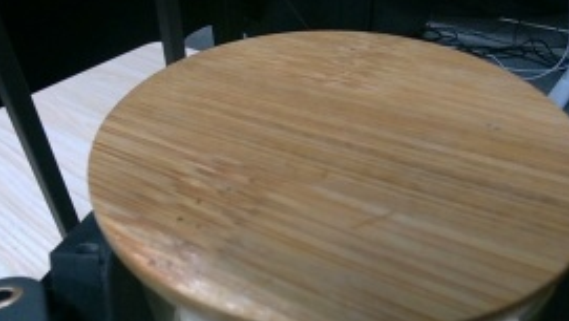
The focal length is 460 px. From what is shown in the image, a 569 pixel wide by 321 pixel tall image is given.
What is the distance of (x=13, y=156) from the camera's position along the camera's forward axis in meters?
0.39

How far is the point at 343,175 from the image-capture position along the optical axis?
69 millimetres

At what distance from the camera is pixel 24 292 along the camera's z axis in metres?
0.07

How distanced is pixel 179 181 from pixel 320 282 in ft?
0.09

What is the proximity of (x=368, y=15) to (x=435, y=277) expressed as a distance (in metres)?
1.61

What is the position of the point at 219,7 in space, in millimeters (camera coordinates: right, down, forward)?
(-221, -521, 1561)

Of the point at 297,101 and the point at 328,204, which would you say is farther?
the point at 297,101

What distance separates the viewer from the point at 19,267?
29.4cm

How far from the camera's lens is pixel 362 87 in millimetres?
88

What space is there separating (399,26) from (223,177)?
1.91 meters

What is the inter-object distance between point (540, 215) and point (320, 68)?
5.1 centimetres

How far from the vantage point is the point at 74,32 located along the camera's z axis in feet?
3.82

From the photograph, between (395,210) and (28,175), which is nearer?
(395,210)

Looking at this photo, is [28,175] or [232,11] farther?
[232,11]

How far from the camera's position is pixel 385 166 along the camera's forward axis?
70 millimetres

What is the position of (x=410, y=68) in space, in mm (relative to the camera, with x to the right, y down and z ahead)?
(26, -19, 94)

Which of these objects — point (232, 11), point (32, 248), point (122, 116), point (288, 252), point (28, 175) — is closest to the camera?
point (288, 252)

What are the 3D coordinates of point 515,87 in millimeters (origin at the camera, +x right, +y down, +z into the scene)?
(44, -14, 87)

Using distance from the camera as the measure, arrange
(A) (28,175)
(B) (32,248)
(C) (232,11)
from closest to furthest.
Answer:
(B) (32,248) → (A) (28,175) → (C) (232,11)

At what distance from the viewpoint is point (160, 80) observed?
9.2cm

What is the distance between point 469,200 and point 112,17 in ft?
4.46

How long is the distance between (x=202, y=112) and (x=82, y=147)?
35.5 centimetres

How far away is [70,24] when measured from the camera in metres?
1.15
